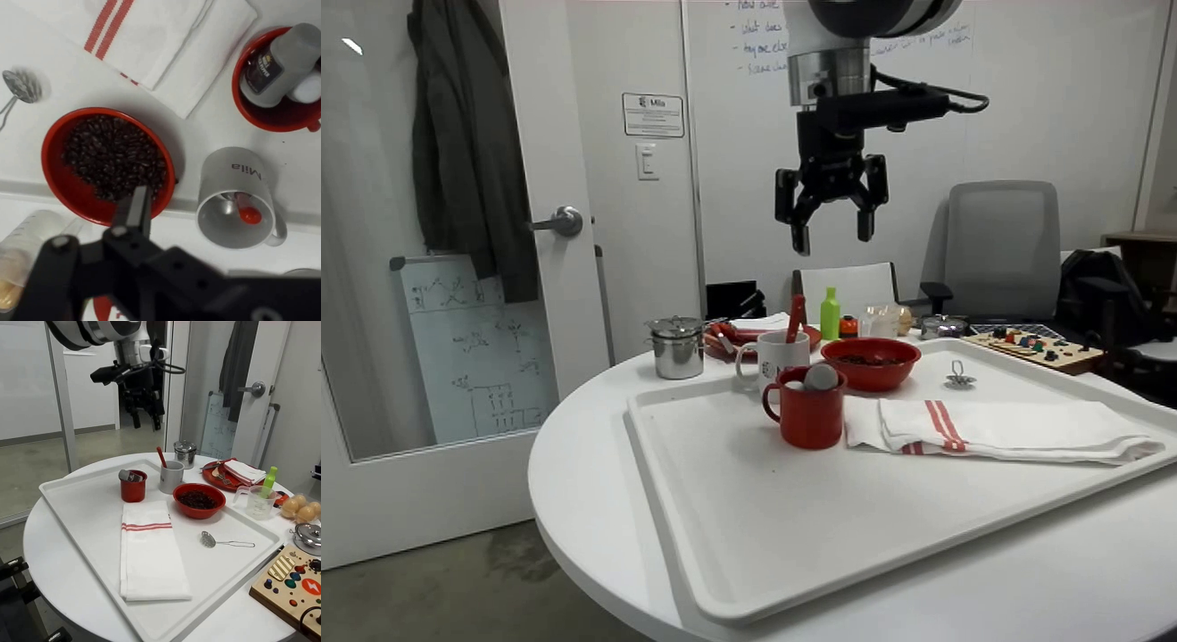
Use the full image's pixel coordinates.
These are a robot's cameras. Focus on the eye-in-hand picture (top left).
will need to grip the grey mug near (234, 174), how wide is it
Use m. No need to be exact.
Probably around 0.08 m.

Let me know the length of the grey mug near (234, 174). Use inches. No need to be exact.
5 in end to end.

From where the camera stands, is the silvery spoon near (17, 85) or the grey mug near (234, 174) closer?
The closer one is the grey mug.

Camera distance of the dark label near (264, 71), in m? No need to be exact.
Looks like 0.27 m.

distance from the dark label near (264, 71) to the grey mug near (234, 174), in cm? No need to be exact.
I'd say 12 cm.

